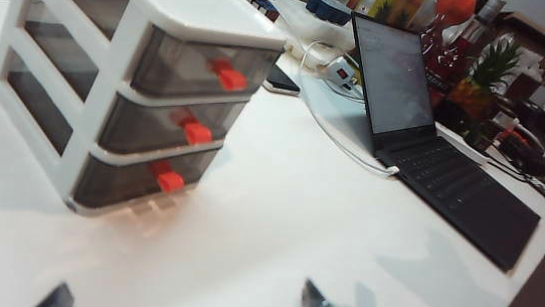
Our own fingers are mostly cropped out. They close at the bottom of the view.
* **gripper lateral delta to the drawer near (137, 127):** left by 5 cm
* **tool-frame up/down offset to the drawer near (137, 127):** down by 7 cm
